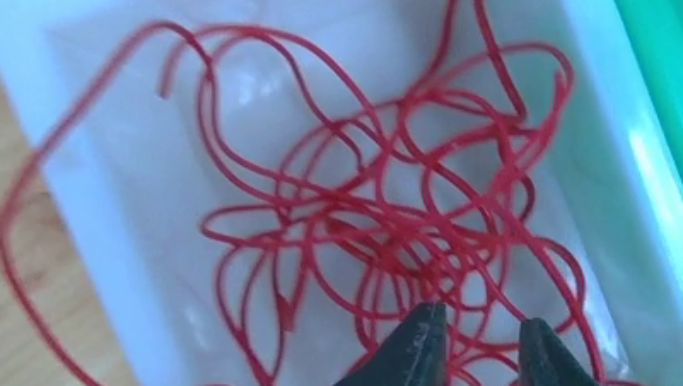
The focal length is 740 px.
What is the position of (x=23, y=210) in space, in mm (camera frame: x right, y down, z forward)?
(-93, 6, 242)

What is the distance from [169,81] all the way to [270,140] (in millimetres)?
43

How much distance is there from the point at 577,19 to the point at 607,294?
9.5 cm

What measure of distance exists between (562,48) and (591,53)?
0.44 inches

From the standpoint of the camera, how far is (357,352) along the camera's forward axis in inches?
8.97

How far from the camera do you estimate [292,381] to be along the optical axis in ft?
0.75

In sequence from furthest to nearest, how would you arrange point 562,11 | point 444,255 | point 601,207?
point 444,255 > point 601,207 > point 562,11

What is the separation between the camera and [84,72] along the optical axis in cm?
16.4

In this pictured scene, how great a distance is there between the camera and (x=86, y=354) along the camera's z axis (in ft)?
0.79

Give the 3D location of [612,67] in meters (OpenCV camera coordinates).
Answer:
(0.056, -0.026, 0.147)

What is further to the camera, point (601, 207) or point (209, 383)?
point (601, 207)

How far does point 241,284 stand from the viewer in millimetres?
229

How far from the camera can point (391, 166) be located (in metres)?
0.22

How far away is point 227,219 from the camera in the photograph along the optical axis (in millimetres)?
226

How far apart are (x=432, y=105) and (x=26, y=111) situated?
107 millimetres

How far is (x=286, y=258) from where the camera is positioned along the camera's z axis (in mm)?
227

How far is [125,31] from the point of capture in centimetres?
16.7

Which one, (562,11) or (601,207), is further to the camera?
(601,207)

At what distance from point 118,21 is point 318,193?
71 mm

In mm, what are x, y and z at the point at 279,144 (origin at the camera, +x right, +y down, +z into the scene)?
(-17, -14, 223)

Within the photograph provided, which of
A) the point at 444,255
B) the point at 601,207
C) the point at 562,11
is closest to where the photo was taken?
the point at 562,11

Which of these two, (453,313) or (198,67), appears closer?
(198,67)

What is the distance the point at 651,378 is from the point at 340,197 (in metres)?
0.10
